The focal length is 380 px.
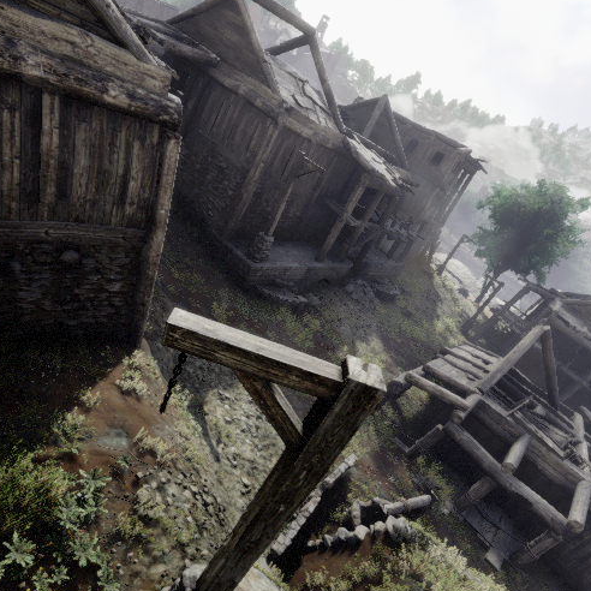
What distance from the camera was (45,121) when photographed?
5.83 metres

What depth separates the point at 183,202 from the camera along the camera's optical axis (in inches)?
739

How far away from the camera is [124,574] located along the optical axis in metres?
4.91

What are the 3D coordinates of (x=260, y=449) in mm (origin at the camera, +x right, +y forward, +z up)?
(-1041, 10899, -4554)

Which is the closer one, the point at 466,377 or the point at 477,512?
the point at 477,512

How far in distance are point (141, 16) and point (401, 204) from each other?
19.9 m

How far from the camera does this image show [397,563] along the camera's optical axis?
6.86m

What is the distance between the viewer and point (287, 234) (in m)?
21.4

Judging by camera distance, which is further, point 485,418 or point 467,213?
point 467,213

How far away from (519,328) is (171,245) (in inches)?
1066

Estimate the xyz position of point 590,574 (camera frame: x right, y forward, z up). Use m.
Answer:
(10.37, 12.87, -9.85)

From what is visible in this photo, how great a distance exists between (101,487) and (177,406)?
4.01 m

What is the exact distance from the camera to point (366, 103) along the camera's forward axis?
2838 cm

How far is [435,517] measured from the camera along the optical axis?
12538 millimetres

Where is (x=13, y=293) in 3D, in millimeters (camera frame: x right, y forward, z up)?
(-5132, 6946, 8)

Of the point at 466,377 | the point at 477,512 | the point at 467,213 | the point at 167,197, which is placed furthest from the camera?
the point at 467,213

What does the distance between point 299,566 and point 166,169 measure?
29.9 feet

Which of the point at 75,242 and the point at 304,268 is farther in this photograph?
the point at 304,268

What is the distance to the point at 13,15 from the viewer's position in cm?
511

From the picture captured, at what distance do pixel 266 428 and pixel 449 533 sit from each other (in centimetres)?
717

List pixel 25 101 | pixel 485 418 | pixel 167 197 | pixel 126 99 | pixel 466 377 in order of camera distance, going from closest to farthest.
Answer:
pixel 25 101 < pixel 126 99 < pixel 167 197 < pixel 485 418 < pixel 466 377

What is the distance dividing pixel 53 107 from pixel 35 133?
48 centimetres

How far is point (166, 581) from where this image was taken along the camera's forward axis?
16.6 feet
